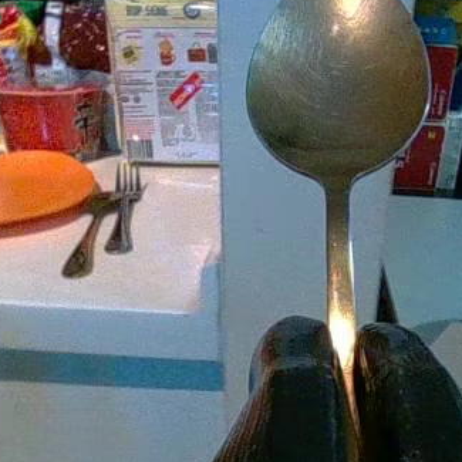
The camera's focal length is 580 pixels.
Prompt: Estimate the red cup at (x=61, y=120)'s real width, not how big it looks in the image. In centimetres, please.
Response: 6.4 cm

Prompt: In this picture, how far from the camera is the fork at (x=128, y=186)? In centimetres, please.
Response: 56.2 cm

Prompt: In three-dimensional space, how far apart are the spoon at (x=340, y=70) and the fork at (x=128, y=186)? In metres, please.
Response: 0.476 m

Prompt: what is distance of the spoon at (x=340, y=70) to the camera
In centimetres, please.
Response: 12.5 cm

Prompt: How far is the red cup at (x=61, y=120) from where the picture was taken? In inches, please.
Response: 24.6 in

